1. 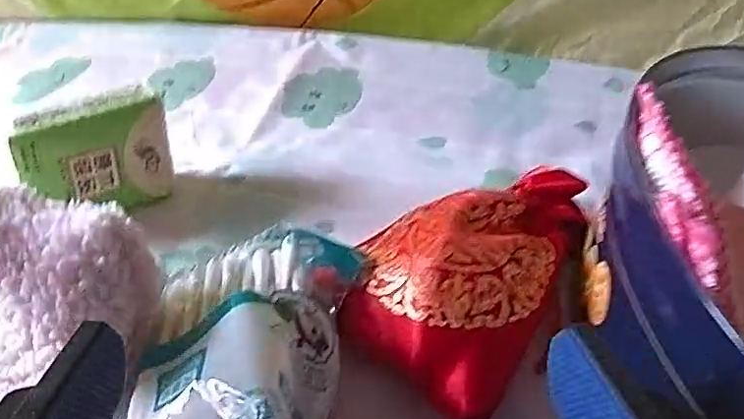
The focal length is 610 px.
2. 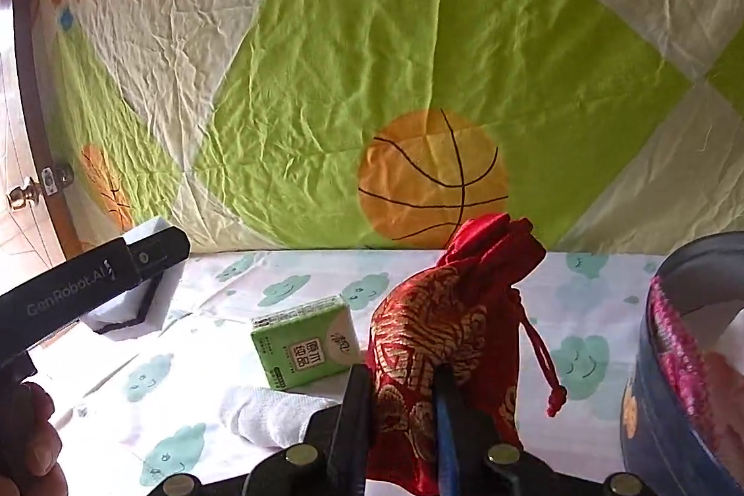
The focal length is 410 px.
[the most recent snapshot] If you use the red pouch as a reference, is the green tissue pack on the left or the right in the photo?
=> left
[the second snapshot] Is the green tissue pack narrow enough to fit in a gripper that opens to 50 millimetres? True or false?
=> false
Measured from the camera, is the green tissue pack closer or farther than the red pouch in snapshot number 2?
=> farther
